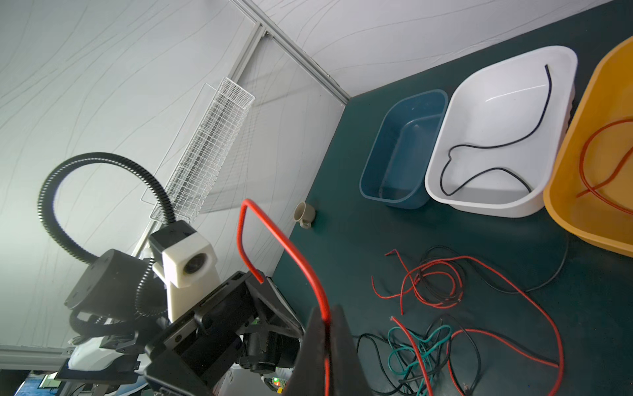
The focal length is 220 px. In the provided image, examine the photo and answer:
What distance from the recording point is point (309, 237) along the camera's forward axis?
726 millimetres

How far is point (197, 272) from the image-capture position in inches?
7.66

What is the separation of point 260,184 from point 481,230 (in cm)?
65.4

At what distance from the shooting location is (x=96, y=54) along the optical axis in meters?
0.55

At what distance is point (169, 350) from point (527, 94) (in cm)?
57.9

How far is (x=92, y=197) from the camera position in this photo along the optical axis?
0.57 meters

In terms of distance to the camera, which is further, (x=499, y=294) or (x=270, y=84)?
(x=270, y=84)

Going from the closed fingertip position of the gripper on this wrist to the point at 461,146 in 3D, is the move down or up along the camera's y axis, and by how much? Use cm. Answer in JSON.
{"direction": "up", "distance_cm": 13.0}

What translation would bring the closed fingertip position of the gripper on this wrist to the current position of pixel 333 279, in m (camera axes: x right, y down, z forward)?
(0.017, 0.157, 0.468)

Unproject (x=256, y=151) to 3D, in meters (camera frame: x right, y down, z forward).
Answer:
(-0.247, -0.127, 0.770)

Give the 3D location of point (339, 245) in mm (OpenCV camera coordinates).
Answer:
(33, 135, 595)

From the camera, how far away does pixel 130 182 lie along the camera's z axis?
0.61m

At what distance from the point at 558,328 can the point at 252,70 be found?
880 mm

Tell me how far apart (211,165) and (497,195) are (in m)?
0.72

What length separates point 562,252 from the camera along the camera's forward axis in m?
0.28

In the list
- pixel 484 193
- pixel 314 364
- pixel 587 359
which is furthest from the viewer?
pixel 484 193

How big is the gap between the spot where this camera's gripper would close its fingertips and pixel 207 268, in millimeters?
151

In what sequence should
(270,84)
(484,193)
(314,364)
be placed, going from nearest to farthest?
(314,364) < (484,193) < (270,84)

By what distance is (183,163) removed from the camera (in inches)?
25.50

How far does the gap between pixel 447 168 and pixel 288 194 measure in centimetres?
57.0

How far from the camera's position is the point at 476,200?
37.6 cm

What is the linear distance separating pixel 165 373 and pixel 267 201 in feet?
2.12

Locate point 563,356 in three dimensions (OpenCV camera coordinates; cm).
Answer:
(25.8, 17.0, 24.4)

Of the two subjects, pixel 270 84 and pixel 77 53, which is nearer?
pixel 77 53

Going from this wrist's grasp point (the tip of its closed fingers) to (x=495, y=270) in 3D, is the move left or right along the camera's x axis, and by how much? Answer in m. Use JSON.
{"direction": "right", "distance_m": 0.235}

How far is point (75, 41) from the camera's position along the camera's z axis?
53.4 cm

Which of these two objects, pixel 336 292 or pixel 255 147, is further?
pixel 255 147
